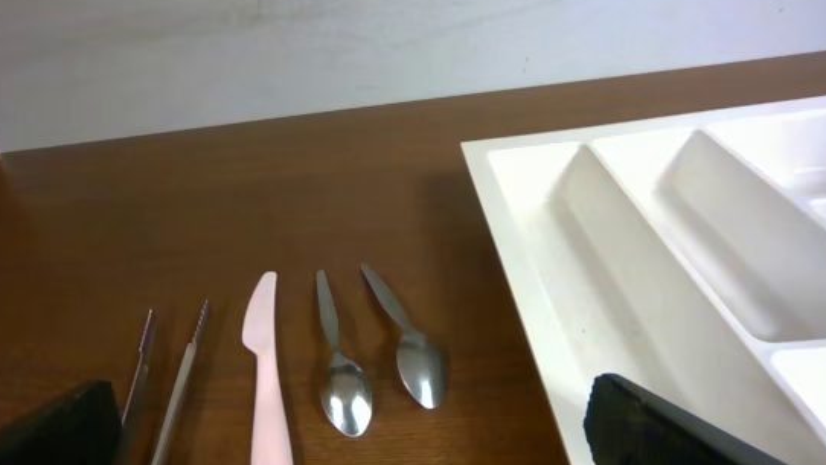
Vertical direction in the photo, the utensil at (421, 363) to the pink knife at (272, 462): down.
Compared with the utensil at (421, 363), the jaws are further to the left in the image.
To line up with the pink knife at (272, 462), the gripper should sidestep left.
